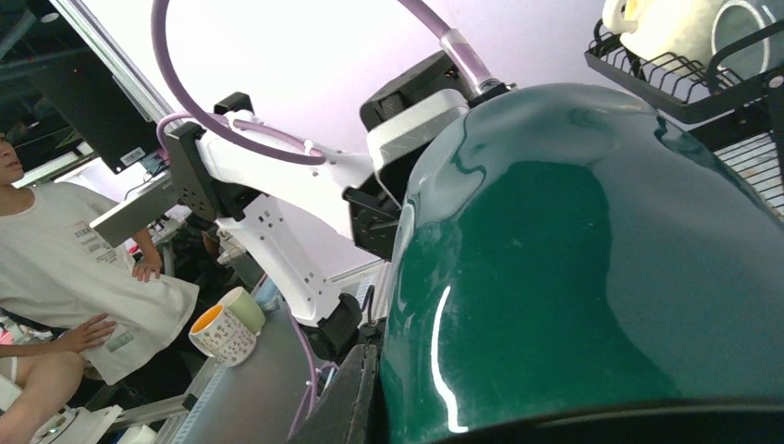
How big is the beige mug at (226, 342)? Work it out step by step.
True span ≈ 14.1 cm
Edge pixels: (200, 316), (244, 360)
Apparent span = √((244 - 200)² + (360 - 316)²) = 62 px
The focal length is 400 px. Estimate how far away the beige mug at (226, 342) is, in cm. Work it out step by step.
Depth = focal length · true span / apparent span = 400 · 14.1 / 62 = 91.0 cm
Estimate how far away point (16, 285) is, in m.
1.14
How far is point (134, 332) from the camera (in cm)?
134.1
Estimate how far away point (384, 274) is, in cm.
85.3
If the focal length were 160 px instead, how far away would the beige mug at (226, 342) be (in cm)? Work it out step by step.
Depth = focal length · true span / apparent span = 160 · 14.1 / 62 = 36.4 cm
